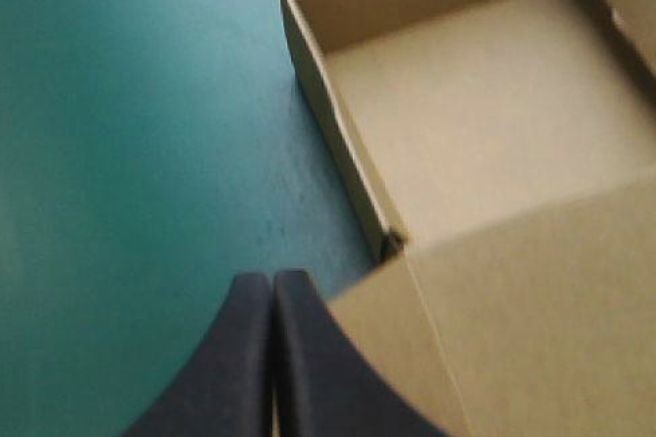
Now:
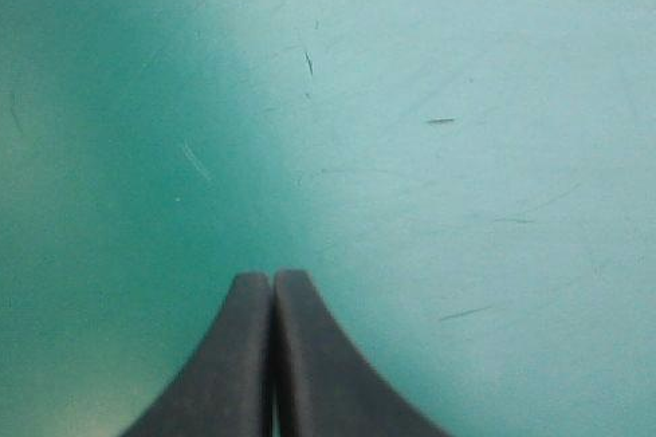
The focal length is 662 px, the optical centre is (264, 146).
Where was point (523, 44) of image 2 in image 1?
out of view
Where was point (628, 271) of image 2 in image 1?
out of view
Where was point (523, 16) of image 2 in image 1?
hidden
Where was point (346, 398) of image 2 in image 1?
on the gripper
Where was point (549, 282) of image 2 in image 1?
out of view
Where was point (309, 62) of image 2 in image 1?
out of view
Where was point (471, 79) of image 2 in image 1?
out of view
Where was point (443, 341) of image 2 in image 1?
out of view
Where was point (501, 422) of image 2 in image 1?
out of view
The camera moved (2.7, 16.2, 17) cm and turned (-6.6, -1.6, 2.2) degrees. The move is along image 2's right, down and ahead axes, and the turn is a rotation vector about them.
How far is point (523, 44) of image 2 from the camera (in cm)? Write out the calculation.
Same point in image 1: out of view, so can't triangulate
Depth by eye ≈ 22.5 cm
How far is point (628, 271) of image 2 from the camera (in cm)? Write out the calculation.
Same point in image 1: out of view, so can't triangulate
Depth by eye ≈ 19.7 cm
